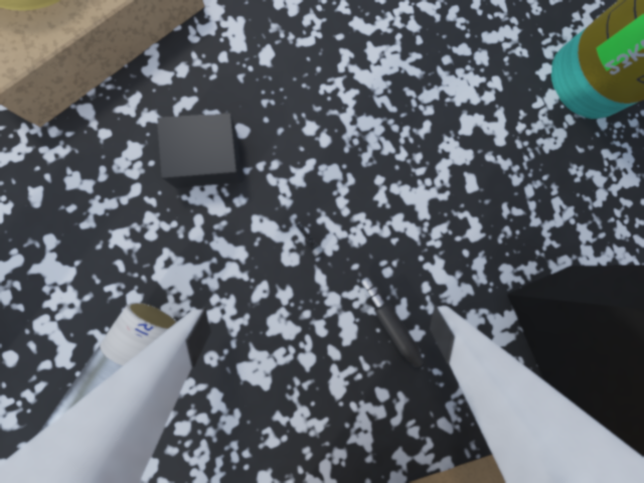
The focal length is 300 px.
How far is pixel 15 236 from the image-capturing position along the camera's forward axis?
0.125 metres

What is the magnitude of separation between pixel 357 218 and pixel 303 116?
0.056 meters

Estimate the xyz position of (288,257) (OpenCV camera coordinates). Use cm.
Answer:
(-1.5, 0.7, 13.6)

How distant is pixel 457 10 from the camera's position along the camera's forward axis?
6.22 inches

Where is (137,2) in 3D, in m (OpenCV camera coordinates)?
(-0.073, -0.095, 0.119)

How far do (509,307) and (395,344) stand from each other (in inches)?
2.39

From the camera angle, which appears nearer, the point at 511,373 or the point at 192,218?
the point at 511,373

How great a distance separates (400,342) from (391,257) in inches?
1.50

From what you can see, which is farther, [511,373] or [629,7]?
[629,7]

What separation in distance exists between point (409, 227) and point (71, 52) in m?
0.156

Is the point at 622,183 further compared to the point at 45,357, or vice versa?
the point at 622,183

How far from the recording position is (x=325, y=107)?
14.5 cm

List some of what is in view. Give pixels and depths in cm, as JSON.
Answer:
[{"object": "bolt", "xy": [309, 239], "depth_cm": 13.5}, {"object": "plug", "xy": [394, 326], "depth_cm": 13.0}, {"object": "block", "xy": [198, 150], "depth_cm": 12.1}]

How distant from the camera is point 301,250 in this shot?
0.451 feet

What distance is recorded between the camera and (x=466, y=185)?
0.489 ft

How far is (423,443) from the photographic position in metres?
0.135

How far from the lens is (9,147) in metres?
0.128

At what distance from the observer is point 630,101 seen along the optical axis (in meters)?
0.144
